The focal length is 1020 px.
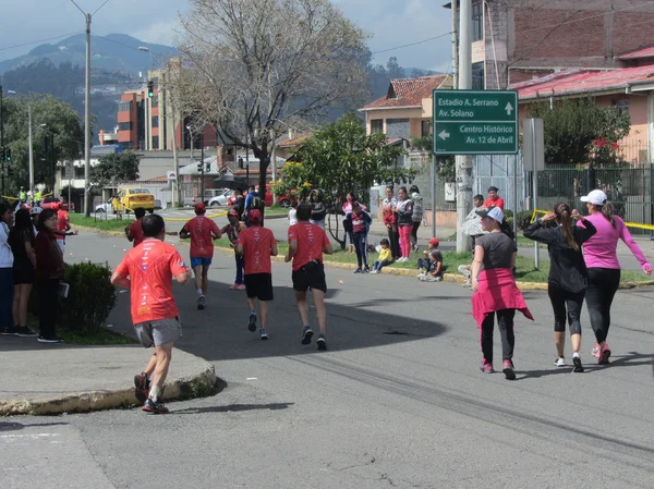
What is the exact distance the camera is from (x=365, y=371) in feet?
35.4

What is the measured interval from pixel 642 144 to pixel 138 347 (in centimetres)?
3192

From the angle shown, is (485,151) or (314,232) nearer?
(314,232)

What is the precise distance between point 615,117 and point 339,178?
52.3 ft

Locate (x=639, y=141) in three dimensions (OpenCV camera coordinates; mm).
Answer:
(12179, -4038, 39625)

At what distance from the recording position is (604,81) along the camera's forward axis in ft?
140

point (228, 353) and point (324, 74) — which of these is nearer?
point (228, 353)

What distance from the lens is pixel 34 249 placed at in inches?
516

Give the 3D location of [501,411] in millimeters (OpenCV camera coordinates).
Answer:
(1497, 1427, 8695)

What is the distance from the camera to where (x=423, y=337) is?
13250 millimetres

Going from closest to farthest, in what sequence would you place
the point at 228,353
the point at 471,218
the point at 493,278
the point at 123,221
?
the point at 493,278, the point at 228,353, the point at 471,218, the point at 123,221

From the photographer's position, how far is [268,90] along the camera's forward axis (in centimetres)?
3434

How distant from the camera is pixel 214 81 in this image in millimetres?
34781

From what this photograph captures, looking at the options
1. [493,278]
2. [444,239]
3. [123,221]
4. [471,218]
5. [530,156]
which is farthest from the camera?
[123,221]

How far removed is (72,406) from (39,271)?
4175 mm

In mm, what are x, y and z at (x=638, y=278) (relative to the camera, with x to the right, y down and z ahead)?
(5757, 625, 18797)

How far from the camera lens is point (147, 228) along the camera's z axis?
342 inches

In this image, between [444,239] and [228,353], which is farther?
[444,239]

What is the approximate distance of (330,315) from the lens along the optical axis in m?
15.6

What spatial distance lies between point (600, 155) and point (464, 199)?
17.6 metres

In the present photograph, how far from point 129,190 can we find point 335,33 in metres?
33.8

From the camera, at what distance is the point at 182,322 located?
49.5 ft

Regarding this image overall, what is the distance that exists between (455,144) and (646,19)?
1465 inches
